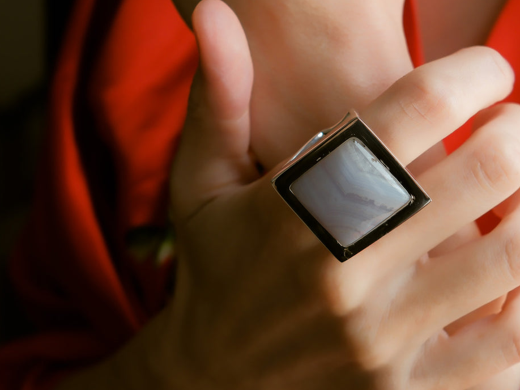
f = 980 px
How far into the scene is pixel column 457, row 100, counting from the camera, in centimetres?
23 centimeters

Say the depth of the silver ring at column 349, row 188. [centimetres]
22 centimeters

Determine the distance from the silver bezel setting at column 324, row 150 to the silver ring at column 349, row 188. [centimetres]
1 centimeter

10 centimeters — is pixel column 278, row 15 closer than that to the camera?
No

Depth of the silver bezel setting from the viewer, in centimetres?
22 centimeters

